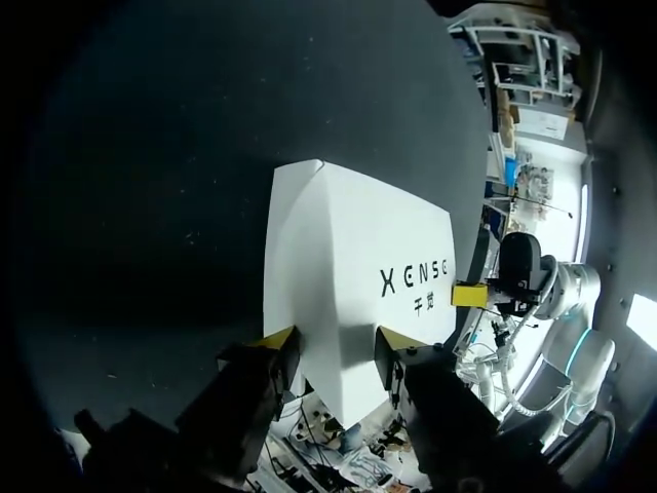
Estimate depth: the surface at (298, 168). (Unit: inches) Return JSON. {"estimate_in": 4.1}
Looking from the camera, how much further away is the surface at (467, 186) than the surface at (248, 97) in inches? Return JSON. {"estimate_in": 12.2}
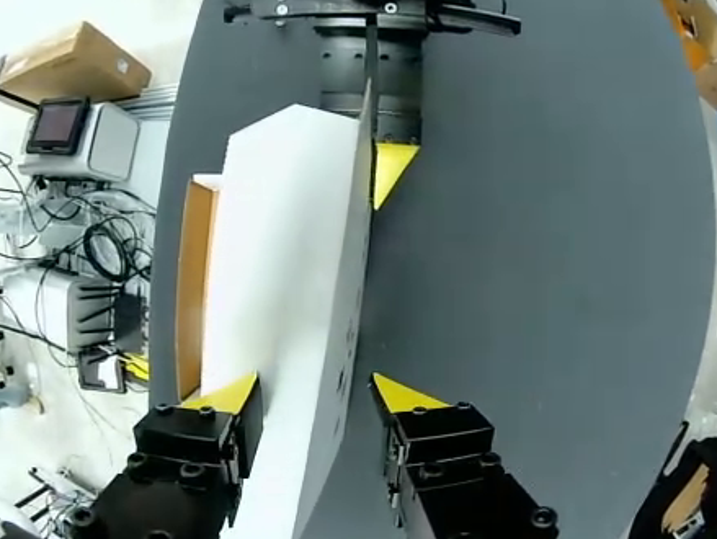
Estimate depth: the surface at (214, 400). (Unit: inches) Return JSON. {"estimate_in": 3.6}
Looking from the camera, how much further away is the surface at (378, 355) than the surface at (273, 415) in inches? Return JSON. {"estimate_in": 6.8}
